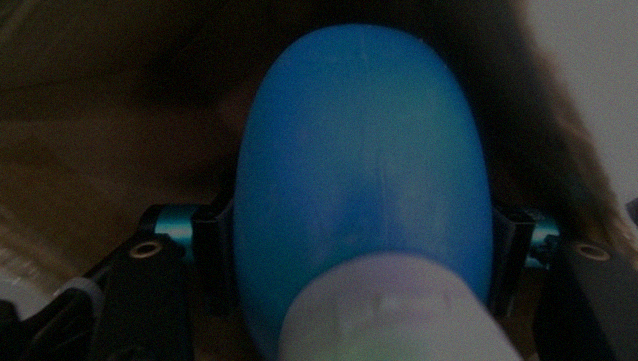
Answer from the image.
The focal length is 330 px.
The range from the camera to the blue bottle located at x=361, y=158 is 0.069 m.
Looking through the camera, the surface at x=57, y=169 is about 0.075 m away.
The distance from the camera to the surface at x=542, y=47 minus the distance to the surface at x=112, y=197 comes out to -0.023 m.
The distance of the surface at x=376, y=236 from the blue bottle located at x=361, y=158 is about 0.017 m.
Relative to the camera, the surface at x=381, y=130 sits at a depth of 0.071 m.
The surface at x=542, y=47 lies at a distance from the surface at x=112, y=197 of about 0.093 m.
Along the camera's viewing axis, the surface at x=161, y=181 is 0.108 m out.
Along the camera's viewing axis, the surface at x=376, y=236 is 0.067 m out.
